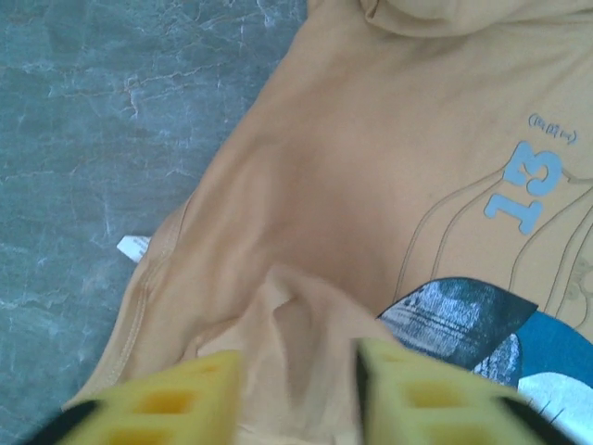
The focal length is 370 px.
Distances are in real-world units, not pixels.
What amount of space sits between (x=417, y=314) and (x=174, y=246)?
13.8 cm

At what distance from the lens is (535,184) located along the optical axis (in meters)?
0.19

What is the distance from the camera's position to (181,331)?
0.20m

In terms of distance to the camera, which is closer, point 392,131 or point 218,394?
point 218,394

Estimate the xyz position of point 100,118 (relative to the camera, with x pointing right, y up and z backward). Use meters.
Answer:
(-0.104, 0.057, -0.197)

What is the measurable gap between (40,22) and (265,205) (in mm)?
156

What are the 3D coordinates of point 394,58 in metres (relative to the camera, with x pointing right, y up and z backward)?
(0.054, 0.087, -0.191)

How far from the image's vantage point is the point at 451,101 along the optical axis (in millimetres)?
191

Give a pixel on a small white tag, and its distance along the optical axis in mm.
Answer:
[132, 245], 200 mm

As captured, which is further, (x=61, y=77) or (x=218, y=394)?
(x=61, y=77)

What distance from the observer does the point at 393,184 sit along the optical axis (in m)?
0.19

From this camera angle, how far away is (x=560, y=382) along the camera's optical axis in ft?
0.65

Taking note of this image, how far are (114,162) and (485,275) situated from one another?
21.1 cm

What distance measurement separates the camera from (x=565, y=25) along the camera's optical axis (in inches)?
7.39

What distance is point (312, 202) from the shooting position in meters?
0.20

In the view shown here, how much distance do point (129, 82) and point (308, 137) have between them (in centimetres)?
10.1

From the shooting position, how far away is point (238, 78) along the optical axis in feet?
0.64
